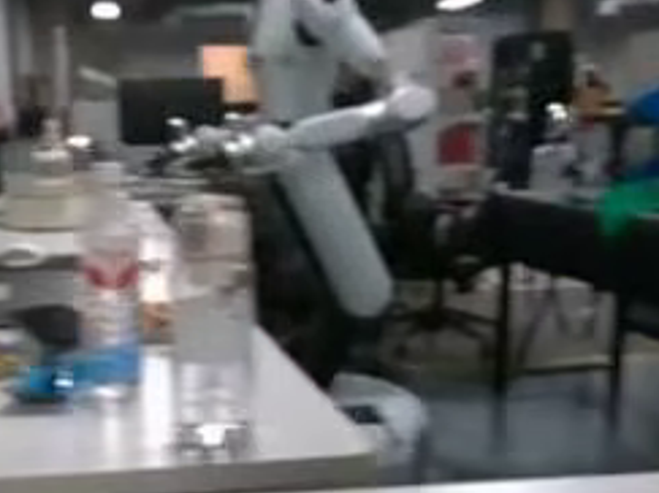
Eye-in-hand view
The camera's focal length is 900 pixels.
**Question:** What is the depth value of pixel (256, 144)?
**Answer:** Around 2.07 m.

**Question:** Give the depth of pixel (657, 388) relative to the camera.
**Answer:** Around 3.64 m.

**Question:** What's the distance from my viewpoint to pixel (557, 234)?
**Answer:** Around 2.98 m.

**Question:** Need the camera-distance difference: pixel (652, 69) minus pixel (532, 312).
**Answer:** Around 3.53 m.

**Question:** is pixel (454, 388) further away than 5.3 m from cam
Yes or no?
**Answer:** No.

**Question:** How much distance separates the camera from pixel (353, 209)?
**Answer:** Around 2.40 m.

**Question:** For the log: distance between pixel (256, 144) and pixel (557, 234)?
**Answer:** Around 1.27 m.

